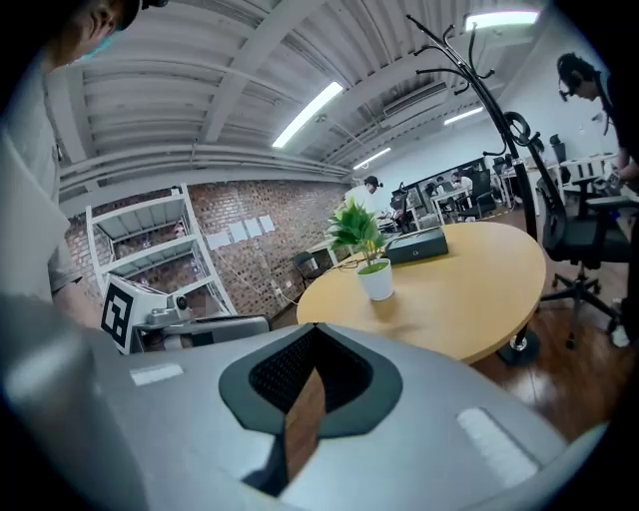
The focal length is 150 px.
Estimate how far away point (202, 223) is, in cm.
169.4
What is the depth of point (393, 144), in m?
3.940
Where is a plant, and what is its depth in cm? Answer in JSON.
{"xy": [353, 228], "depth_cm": 39.3}
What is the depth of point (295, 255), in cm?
277.2
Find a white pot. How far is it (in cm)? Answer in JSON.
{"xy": [377, 284], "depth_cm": 39.2}
